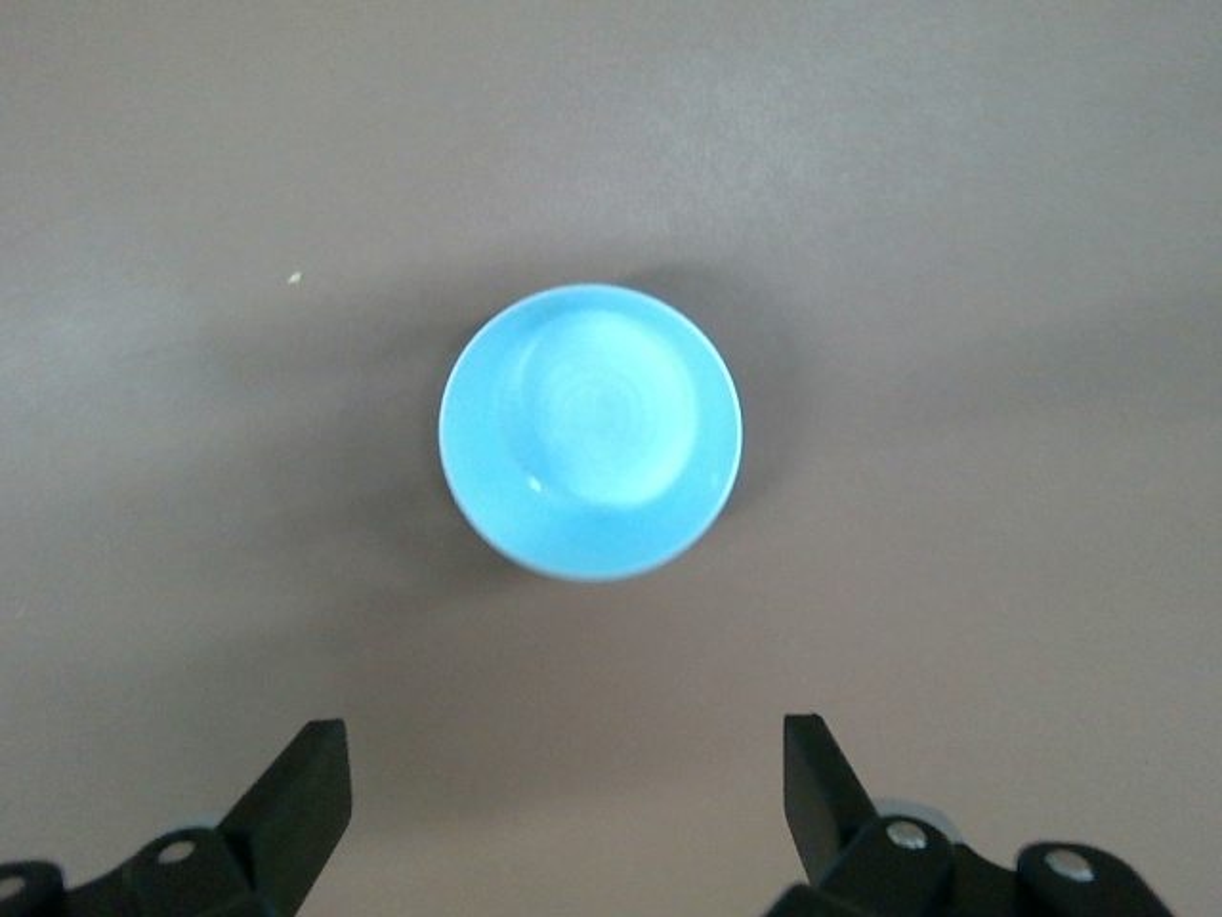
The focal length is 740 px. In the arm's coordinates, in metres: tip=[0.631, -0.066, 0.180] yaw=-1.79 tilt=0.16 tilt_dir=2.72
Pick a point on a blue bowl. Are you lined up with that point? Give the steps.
Blue bowl: pixel (590, 430)
Where the gripper would land: (600, 481)
Offset right in the picture ≈ -0.004 m
Offset up in the picture ≈ 0.025 m
Picture right, in the arm's axes = (cos(yaw), sin(yaw)) = (cos(-1.79), sin(-1.79)) = (-0.217, -0.976)
Picture up, in the arm's axes = (-sin(yaw), cos(yaw)) = (0.976, -0.217)
Move = offset right * picture right + offset up * picture up = -0.004 * (-0.217, -0.976) + 0.025 * (0.976, -0.217) = (0.025, -0.002) m
New position = tip + move = (0.631, -0.066) + (0.025, -0.002) = (0.656, -0.068) m
Length of the move = sqrt(0.025^2 + (-0.002)^2) = 0.025 m
Lined up (within 0.02 m)? 0.025 >= 0.02, so no
